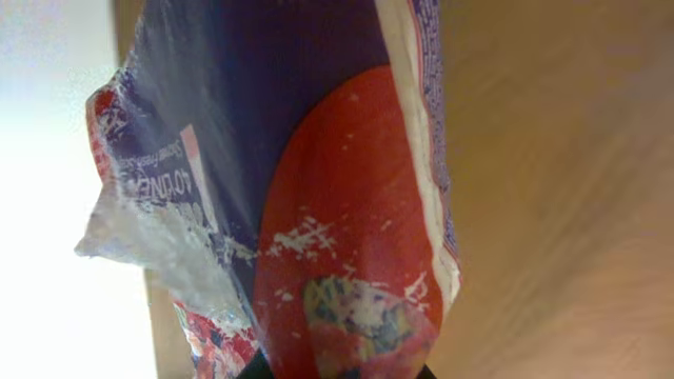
What distance separates the bag at x=337, y=211 from the camera?
6.4 cm
From the camera, how far is point x=482, y=161?
16.1 cm
Depth reading at point x=36, y=337?
40.0 cm
Figure out the depth difference between point x=646, y=41 and the closer point x=265, y=139
5.1 cm
If I'm looking through this camera, how far away is point x=399, y=218?
6.5 cm
Distance of point x=230, y=88 from the lens?
6.8 cm
